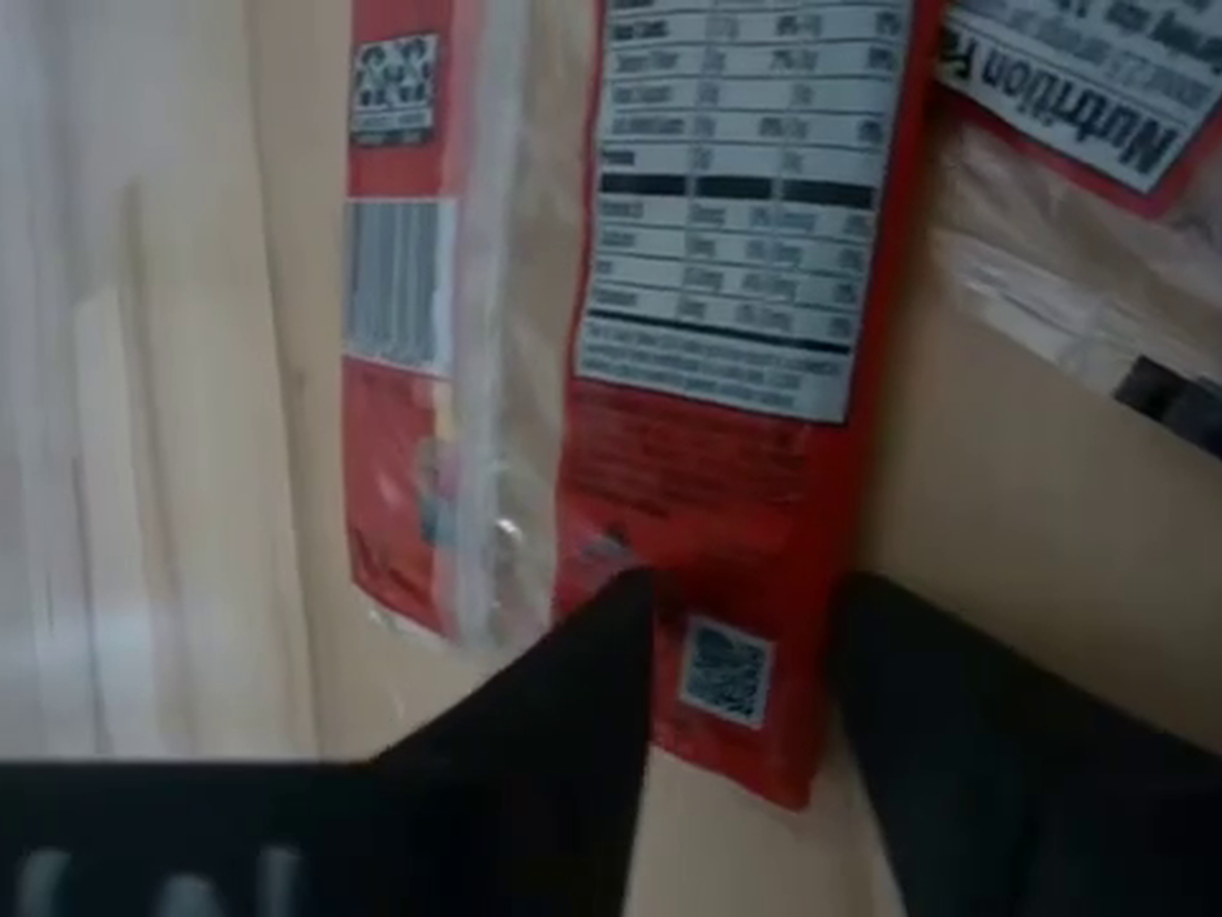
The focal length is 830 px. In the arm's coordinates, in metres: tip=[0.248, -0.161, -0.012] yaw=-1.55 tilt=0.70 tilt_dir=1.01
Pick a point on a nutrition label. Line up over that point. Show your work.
Nutrition label: at (752, 85)
Going straight down, the gripper lands at: (756, 609)
Error right in the image ≈ 0.008 m
Error up in the image ≈ 0.062 m
Image right, in the arm's axes = (cos(yaw), sin(yaw)) = (cos(-1.55), sin(-1.55)) = (0.021, -1.000)
Image up, in the arm's axes = (-sin(yaw), cos(yaw)) = (1.000, 0.021)
Move = error right × image right + error up × image up = 0.008 × (0.021, -1.000) + 0.062 × (1.000, 0.021) = (0.062, -0.007) m
Target = tip + move = (0.248, -0.161) + (0.062, -0.007) = (0.310, -0.168) m
Length of the move = √(0.062² + (-0.007)²) = 0.062 m
Already lined up (within 0.02 m)? 0.062 ≥ 0.02, so no
